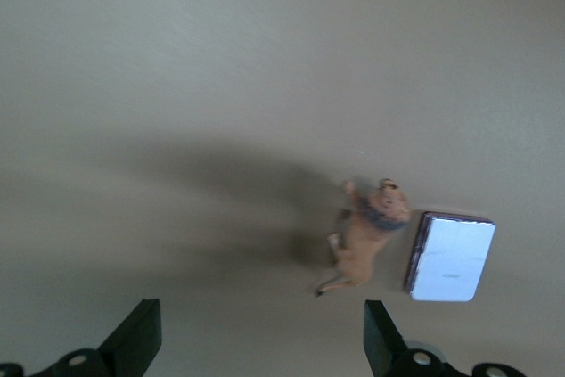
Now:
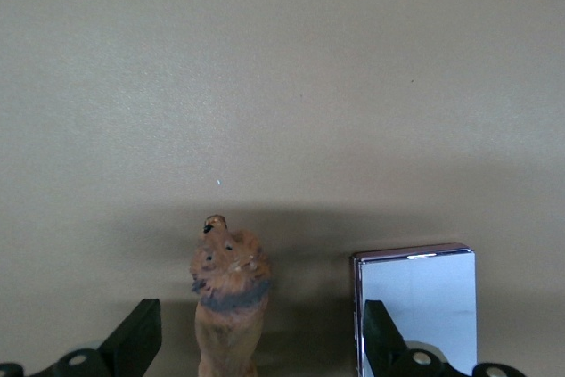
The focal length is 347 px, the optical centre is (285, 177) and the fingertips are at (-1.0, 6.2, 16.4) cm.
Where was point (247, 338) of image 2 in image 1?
[383, 247]
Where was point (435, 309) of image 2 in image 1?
[464, 253]
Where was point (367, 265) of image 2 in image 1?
[435, 220]
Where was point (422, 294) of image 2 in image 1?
[460, 243]
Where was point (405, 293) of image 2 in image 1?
[451, 241]
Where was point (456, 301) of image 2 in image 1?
[477, 251]
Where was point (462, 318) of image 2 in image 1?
[476, 262]
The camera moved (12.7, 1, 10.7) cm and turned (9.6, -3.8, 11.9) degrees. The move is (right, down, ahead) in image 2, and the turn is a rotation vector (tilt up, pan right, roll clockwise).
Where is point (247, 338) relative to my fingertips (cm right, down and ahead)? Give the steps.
In image 1: (383, 247)
Lens distortion: small
Without the rotation = (383, 247) rotated by (-9.6, 3.8, -11.9) degrees = (433, 286)
Parallax in x = 433 − 247 = 186 px
Pixels from centre = 433 − 285 = 148 px
Depth = (focal length × move right − pixels from centre × move ahead) / parallax = (347 × 12.7 − 148 × 10.7) / 186 = (4406.9 − 1583.6) / 186 = 2823.3 / 186 = 15.2 cm
Right of the camera = (x − centre x) × depth / focal length = (247 − 285) × 15.2 / 347 = -1.7 cm
Down from the camera = (y − centre y) × depth / focal length = (338 − 177) × 15.2 / 347 = 7.1 cm
Offset = (right, down, depth) − fingertips = (-1.7, 7.1, 15.2) − (-1.0, 6.2, 16.4) = (-0.7, 0.9, -1.2) cm
Would the fingertips close on that exact spot? yes
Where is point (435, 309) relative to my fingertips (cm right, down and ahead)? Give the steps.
In image 1: (464, 253)
Lens distortion: small
Without the rotation = (464, 253) rotated by (-9.6, 3.8, -11.9) degrees = (522, 275)
Parallax in x = 522 − 435 = 87 px
Pixels from centre = 522 − 285 = 237 px
Depth = (focal length × move right − pixels from centre × move ahead) / parallax = (347 × 12.7 − 237 × 10.7) / 87 = (4406.9 − 2535.9) / 87 = 1871 / 87 = 21.5 cm
Right of the camera ≈ 9.4 cm
Down from the camera ≈ 8.3 cm
Offset = (right, down, depth) − fingertips = (9.4, 8.3, 21.5) − (-1.0, 6.2, 16.4) = (10.4, 2.1, 5.1) cm
Would the fingertips close on that exact spot? no
